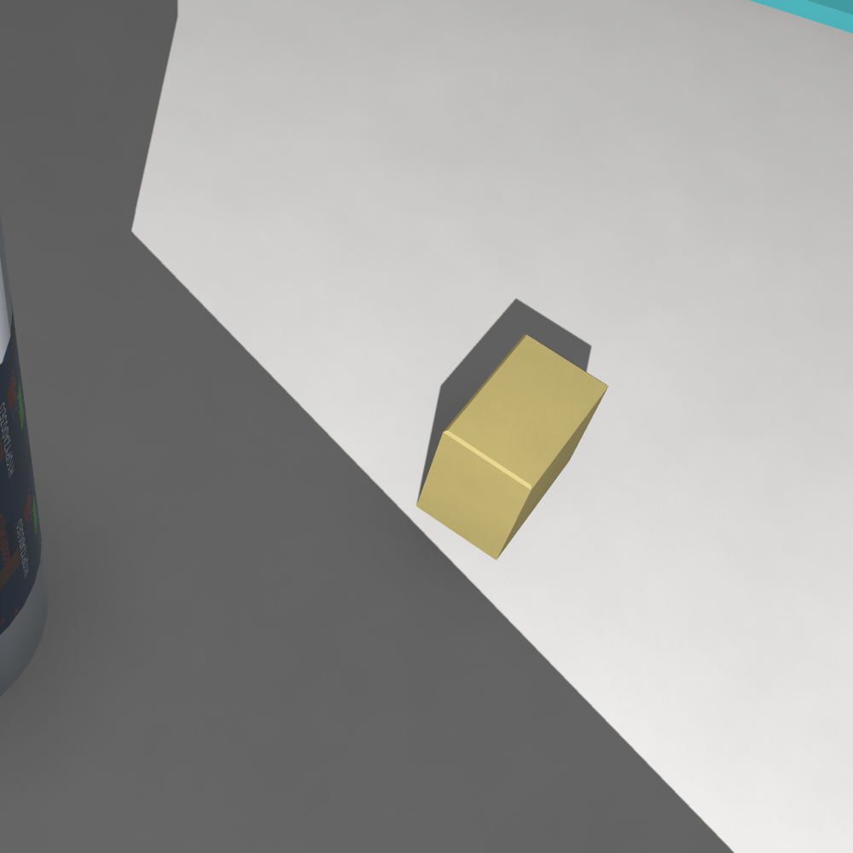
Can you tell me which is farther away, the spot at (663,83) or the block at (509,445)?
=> spot at (663,83)
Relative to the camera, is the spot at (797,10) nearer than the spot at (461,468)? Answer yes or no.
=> no
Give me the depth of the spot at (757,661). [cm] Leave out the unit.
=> 47.1
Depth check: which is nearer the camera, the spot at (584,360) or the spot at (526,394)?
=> spot at (526,394)
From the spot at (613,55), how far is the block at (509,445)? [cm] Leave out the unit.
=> 29.3
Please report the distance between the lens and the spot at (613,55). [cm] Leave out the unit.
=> 64.7
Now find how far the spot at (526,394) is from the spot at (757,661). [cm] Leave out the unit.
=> 13.1
